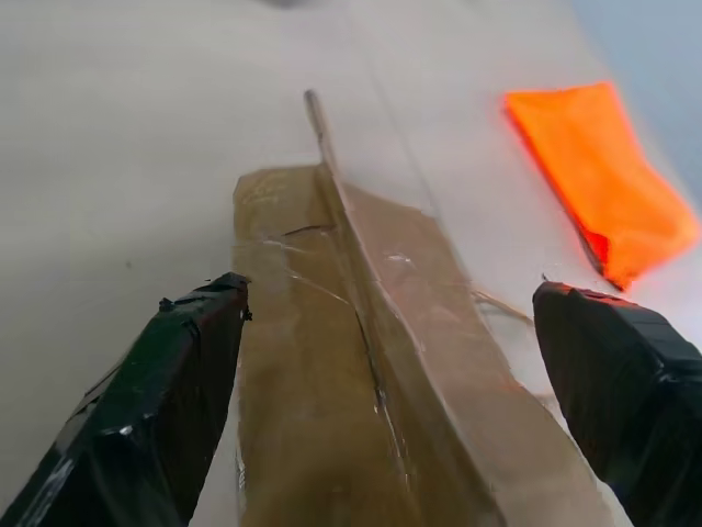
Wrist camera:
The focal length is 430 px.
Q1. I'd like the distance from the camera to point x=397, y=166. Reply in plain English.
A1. The z-distance from the camera to point x=397, y=166 is 29.1 cm.

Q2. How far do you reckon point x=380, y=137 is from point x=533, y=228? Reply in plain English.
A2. Measured in 3D, the distance from point x=380, y=137 to point x=533, y=228 is 13.2 cm.

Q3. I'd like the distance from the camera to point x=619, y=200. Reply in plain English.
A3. Point x=619, y=200 sits 35.4 cm from the camera.

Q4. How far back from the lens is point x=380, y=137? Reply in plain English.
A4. In camera coordinates, point x=380, y=137 has a depth of 29.6 cm.

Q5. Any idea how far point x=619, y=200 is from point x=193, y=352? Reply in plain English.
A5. Going straight from point x=619, y=200 to point x=193, y=352 covers 38.5 cm.

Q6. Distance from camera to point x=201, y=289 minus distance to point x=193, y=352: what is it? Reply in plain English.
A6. The offset in depth of point x=201, y=289 relative to point x=193, y=352 is 2.7 cm.

